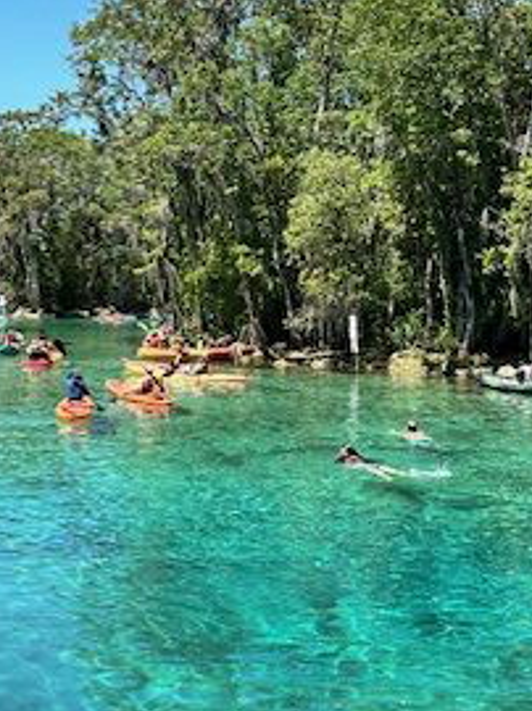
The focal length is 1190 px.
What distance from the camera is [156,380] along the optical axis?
115 ft

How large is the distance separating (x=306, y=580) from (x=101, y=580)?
9.16 feet

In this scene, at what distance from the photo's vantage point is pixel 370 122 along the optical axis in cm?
4690

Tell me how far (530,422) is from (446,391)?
7.58 meters

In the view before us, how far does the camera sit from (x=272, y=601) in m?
15.3

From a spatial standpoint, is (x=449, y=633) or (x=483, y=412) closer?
(x=449, y=633)

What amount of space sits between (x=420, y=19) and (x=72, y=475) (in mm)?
25256

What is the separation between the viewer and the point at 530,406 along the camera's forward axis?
36.8 metres

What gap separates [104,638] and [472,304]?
3553cm

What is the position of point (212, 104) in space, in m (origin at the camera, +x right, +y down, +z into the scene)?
(-2.33, -10.83, 50.75)

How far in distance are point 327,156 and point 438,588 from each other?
3362 cm

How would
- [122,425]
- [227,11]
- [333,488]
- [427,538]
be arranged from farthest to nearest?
[227,11] > [122,425] > [333,488] > [427,538]

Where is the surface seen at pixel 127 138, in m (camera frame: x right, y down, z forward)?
(-7.02, -11.04, 59.55)

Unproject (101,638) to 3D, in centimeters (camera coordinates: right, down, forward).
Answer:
(-186, 319, 1337)

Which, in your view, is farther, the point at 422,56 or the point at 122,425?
the point at 422,56

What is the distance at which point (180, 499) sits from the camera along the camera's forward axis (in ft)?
72.0

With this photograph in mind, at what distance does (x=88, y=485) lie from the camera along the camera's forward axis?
23037 mm

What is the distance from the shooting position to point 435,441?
2957cm

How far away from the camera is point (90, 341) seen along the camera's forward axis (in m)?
64.7

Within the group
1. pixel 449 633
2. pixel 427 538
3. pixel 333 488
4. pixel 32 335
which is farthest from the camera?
pixel 32 335

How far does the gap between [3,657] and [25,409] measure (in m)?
22.7

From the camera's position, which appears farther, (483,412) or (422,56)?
(422,56)

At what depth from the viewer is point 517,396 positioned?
128 feet
